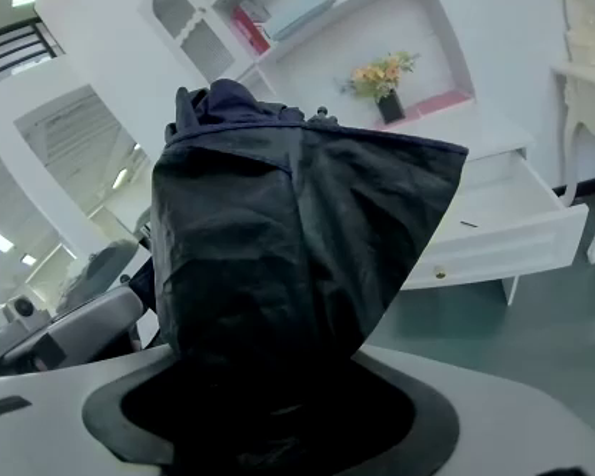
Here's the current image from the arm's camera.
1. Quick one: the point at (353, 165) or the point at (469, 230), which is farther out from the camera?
point at (469, 230)
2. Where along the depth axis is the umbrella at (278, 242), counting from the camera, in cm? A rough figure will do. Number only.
7
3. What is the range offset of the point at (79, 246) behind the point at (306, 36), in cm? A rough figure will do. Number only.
28
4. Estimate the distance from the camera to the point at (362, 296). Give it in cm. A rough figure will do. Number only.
8
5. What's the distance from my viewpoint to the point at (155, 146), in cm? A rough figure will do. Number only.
149
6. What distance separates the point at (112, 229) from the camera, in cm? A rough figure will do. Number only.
391
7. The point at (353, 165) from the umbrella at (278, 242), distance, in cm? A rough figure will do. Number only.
4
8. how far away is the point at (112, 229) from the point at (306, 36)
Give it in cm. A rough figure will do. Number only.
536
